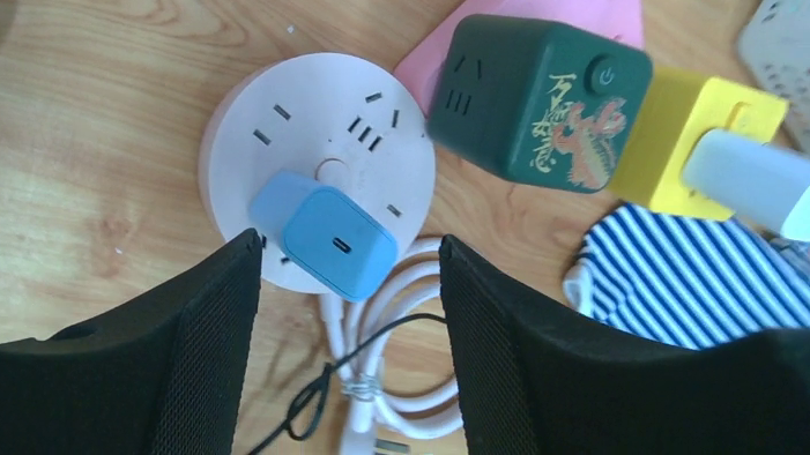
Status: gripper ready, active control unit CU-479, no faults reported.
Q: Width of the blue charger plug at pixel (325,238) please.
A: 28 millimetres
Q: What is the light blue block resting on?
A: It is resting on the round, pale disc with slots in its top.
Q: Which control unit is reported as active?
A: The active control unit is CU-479.
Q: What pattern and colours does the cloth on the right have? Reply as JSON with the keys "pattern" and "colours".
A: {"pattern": "stripes", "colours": ["dark blue", "white"]}
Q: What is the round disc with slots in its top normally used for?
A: It is normally used as a power strip, to supply electricity to devices plugged into it.
